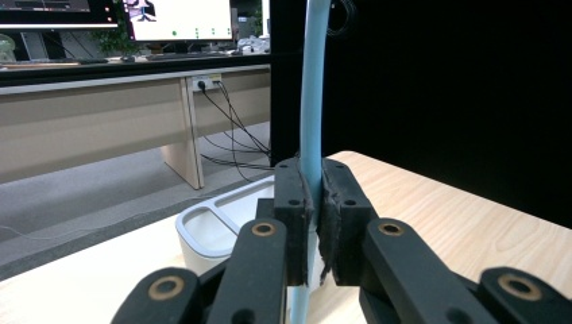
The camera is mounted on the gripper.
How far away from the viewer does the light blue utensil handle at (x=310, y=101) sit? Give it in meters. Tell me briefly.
The depth is 0.09m.

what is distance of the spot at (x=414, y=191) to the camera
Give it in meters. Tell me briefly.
Close to 0.51m.

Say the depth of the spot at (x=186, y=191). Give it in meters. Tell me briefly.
Around 1.80m.

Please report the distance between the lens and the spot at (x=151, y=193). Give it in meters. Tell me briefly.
Approximately 1.76m.

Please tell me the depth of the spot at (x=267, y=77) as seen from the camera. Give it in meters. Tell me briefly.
1.79m.

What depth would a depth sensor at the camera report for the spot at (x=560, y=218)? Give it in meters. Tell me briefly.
The camera is 0.85m from the spot at (x=560, y=218).

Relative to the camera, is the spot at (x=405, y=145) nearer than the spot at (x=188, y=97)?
yes

